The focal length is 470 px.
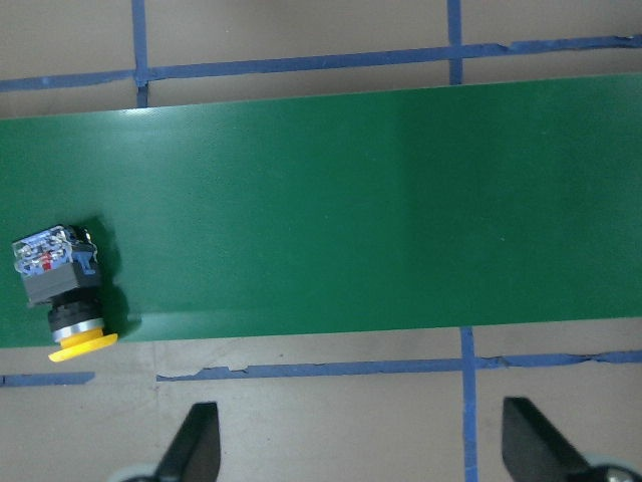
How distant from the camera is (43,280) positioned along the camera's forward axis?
0.953 ft

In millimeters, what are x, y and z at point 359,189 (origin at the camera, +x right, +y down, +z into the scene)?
(23, -33, 295)

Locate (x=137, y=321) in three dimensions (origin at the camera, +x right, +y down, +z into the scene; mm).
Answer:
(-121, 53, 306)

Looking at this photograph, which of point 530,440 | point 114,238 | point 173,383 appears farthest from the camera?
point 173,383

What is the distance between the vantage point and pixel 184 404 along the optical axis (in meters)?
0.380

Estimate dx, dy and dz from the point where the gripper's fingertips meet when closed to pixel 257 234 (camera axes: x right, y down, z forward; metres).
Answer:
(-0.054, -0.062, 0.140)

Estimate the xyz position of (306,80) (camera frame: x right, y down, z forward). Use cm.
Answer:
(-1.3, -12.3, 35.8)

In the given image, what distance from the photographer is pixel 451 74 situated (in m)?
0.353

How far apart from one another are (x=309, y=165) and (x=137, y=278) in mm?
134

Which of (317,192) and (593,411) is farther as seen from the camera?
(593,411)

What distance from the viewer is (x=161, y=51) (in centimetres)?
36.2

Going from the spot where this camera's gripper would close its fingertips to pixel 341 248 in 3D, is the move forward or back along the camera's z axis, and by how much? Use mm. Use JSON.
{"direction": "forward", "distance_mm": 136}

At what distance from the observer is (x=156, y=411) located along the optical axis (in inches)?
15.02

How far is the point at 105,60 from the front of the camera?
0.365 metres

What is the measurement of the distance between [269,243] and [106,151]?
0.122 metres

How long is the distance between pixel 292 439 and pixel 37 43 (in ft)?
1.231

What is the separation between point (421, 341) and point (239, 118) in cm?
21.7

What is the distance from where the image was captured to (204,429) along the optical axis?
0.421ft

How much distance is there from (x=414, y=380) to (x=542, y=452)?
0.848 ft

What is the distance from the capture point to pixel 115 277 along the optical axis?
0.307 meters

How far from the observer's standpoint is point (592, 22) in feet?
1.133

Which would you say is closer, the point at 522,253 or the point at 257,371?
the point at 522,253

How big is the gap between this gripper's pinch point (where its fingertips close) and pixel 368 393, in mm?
223

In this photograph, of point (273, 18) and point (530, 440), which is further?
point (273, 18)

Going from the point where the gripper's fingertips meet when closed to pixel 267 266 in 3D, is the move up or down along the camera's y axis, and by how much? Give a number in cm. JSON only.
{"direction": "up", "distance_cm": 4.1}

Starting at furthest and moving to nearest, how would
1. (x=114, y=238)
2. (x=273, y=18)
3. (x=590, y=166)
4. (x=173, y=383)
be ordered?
(x=173, y=383), (x=273, y=18), (x=114, y=238), (x=590, y=166)

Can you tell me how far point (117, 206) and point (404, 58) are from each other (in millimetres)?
233
